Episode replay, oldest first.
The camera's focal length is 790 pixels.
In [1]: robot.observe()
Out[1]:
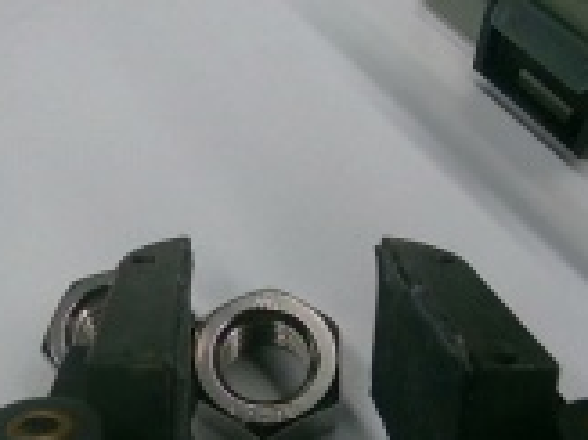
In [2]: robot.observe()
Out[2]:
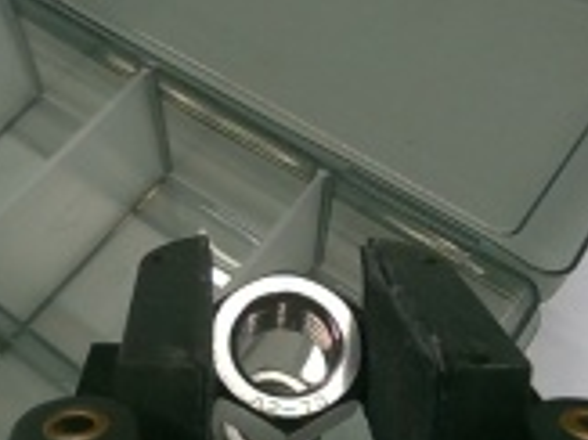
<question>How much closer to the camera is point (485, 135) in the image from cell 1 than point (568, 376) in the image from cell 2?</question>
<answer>3.8 cm</answer>
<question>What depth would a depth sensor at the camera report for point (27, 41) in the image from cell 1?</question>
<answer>about 16.2 cm</answer>
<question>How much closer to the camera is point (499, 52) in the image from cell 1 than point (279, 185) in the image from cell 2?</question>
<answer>6.6 cm</answer>
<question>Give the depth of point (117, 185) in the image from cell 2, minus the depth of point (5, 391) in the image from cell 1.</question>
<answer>7.1 cm</answer>
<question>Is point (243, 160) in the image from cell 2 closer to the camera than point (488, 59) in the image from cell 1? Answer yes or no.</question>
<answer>no</answer>
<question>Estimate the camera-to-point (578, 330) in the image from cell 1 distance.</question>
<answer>about 12.8 cm</answer>
